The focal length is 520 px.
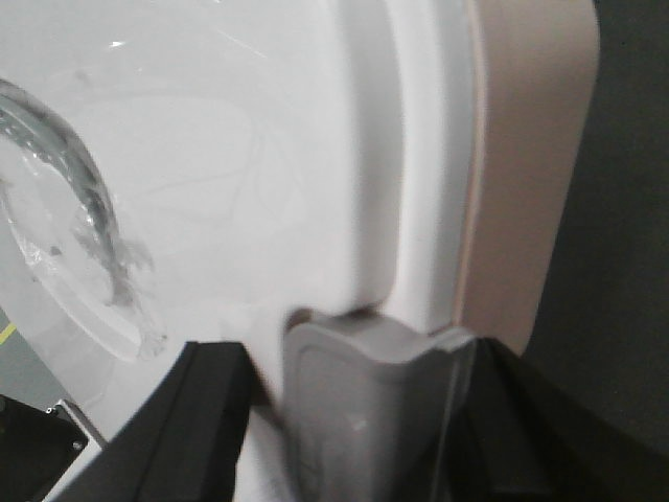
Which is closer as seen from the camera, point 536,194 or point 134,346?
point 536,194

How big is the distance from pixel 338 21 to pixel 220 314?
78 mm

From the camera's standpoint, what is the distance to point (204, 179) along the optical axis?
4.15 inches

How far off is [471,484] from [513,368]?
0.068 feet

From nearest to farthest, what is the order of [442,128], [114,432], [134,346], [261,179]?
[442,128], [261,179], [134,346], [114,432]

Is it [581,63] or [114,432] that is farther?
[114,432]

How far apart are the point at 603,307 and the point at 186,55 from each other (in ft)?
1.09

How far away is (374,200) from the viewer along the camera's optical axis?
0.08 m

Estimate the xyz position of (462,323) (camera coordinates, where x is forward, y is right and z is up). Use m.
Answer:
(0.091, 0.023, -0.016)

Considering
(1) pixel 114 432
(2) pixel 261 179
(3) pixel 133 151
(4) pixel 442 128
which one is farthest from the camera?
(1) pixel 114 432

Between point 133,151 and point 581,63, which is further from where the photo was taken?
point 133,151

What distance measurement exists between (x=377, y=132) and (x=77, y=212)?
4.63 inches

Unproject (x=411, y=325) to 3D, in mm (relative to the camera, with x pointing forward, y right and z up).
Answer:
(87, 13, -16)

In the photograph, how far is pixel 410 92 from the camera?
7.3 centimetres

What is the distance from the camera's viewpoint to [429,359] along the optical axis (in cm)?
8.3

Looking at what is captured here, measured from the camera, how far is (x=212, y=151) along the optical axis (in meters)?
0.10

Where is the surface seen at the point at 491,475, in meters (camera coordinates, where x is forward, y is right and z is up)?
(0.076, 0.023, -0.035)

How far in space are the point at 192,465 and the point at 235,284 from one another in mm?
44

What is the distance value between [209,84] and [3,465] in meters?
0.44

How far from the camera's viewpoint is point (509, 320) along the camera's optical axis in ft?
0.34

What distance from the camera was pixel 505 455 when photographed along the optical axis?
8.0 cm

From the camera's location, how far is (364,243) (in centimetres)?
8.2

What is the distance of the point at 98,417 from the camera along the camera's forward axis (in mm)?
253
